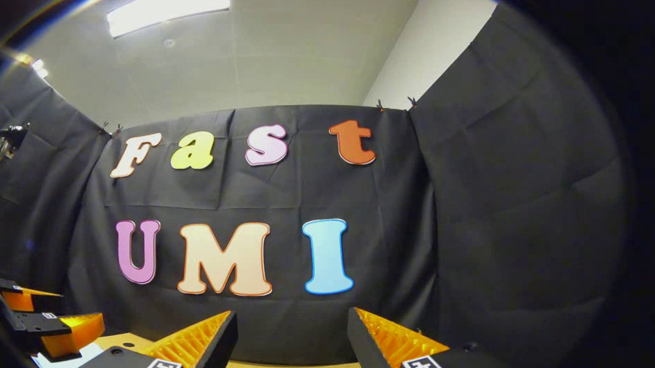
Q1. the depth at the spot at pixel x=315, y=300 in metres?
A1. 0.634

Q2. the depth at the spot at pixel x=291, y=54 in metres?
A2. 1.929

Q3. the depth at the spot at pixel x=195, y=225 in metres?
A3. 0.709

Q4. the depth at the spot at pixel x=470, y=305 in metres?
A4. 0.565

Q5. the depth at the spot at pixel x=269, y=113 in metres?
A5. 1.074

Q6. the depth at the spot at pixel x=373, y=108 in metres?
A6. 1.174

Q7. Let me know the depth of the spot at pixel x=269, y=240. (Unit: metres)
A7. 0.727

